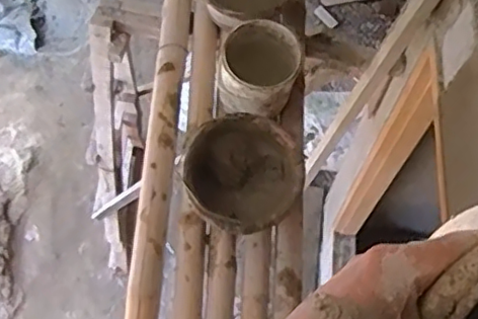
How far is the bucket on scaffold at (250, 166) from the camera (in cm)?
132.6
